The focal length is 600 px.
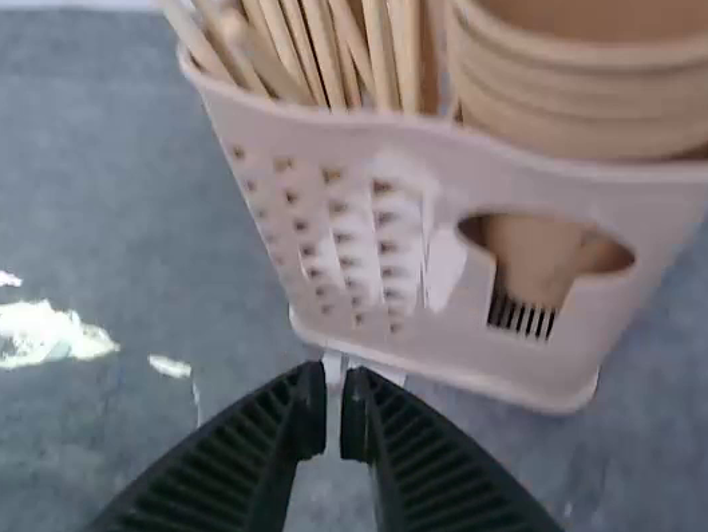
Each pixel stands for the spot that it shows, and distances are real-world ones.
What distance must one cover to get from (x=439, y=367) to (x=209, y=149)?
0.20m

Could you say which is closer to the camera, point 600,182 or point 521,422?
point 600,182

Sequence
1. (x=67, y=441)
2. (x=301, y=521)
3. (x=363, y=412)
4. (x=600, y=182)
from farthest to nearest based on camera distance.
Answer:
(x=67, y=441), (x=301, y=521), (x=600, y=182), (x=363, y=412)

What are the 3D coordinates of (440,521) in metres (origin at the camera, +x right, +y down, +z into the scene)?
(0.012, 0.036, 0.084)

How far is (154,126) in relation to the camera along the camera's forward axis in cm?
38.3

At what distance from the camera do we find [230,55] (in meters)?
0.17

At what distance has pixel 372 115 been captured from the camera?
5.99 inches

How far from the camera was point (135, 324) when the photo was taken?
30.7 centimetres

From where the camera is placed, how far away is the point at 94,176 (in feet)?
1.20

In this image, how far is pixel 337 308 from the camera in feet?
0.85

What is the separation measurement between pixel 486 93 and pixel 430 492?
8.9 centimetres

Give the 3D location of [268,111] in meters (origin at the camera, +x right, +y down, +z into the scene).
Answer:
(-0.023, -0.041, 0.162)

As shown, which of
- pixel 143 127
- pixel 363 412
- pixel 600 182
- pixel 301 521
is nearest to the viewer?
pixel 363 412

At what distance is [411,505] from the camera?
8.8 cm

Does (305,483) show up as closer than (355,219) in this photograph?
No

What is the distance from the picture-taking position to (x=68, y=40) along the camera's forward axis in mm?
438

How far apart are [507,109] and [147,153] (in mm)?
286

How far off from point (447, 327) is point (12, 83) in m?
0.36

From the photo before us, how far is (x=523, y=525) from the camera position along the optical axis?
8.2cm

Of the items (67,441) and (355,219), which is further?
(67,441)

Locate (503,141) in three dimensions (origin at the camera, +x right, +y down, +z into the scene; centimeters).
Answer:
(3.6, -3.0, 14.3)

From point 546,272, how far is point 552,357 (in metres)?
0.05
